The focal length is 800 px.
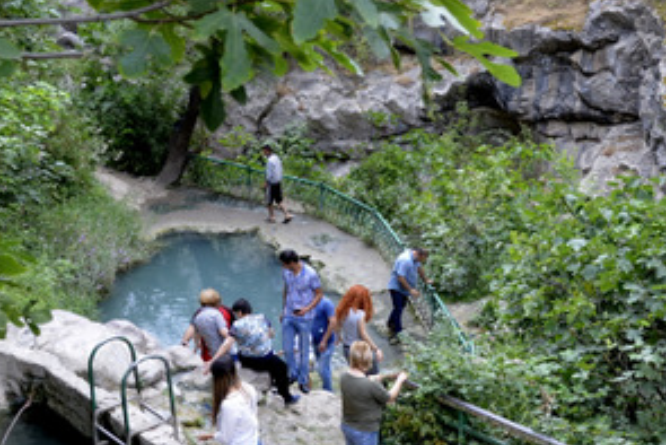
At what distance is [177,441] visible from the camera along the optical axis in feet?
23.8

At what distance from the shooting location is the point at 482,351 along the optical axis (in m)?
7.12

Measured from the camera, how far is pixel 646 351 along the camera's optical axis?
18.9 feet

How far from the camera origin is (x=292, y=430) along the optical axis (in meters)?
8.04

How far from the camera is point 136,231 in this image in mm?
15356

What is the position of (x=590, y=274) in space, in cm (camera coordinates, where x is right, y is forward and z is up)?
(213, 647, -43)

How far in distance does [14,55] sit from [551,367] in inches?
193

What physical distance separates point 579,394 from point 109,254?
9.57 m

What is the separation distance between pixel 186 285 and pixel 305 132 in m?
6.87

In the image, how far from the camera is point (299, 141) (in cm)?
1909

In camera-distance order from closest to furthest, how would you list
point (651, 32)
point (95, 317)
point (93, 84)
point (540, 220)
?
point (540, 220) → point (95, 317) → point (651, 32) → point (93, 84)

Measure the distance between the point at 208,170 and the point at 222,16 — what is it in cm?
1726

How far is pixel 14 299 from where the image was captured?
134 inches

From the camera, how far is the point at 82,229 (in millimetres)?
13998

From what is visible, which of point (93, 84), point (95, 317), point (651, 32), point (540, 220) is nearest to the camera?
point (540, 220)

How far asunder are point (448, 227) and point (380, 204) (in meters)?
3.80

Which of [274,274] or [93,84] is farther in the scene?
[93,84]

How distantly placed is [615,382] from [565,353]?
0.45m

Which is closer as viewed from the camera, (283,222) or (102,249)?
(102,249)

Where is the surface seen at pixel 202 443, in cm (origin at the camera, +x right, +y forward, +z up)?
(-120, 749, -204)

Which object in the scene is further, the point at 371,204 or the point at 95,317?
the point at 371,204

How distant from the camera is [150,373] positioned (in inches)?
349

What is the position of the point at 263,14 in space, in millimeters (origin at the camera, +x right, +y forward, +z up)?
(-231, 2686, 698)
